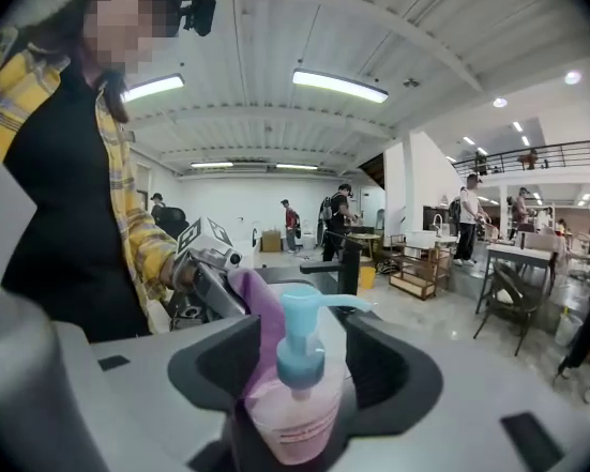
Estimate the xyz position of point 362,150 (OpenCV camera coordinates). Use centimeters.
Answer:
(172.3, -222.3, 370.9)

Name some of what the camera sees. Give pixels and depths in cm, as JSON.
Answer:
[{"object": "cloth", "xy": [259, 303], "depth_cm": 15.5}]

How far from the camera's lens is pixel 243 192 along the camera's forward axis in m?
5.096

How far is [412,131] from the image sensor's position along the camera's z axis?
217.5cm

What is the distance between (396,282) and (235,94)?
3.740m

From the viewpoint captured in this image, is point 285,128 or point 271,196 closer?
point 285,128

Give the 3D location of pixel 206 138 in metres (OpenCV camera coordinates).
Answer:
(-2.052, -2.241, 3.159)

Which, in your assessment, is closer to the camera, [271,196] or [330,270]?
[330,270]

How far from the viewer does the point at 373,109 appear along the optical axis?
2175 millimetres

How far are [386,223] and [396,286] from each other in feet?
5.724

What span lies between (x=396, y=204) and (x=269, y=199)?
3.731 m

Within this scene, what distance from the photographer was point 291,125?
114.60 inches

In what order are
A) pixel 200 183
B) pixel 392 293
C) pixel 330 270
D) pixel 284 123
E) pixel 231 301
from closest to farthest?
pixel 231 301 → pixel 330 270 → pixel 392 293 → pixel 284 123 → pixel 200 183

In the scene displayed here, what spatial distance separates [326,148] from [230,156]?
8.263 feet

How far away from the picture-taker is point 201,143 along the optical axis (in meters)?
3.384

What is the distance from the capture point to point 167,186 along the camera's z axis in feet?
14.264

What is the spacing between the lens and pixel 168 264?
229mm

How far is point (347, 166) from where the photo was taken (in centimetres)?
454.2
